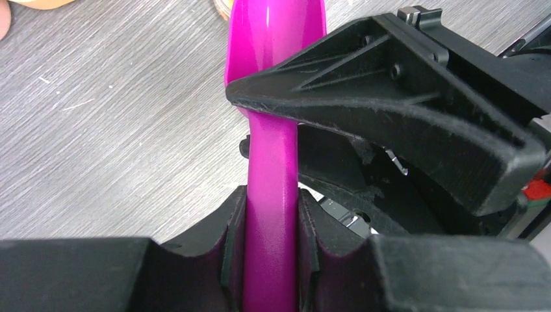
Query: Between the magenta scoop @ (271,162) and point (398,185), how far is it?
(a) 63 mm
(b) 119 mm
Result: a
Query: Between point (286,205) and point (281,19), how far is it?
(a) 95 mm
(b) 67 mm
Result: a
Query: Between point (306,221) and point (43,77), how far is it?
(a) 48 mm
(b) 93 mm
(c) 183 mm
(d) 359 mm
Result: d
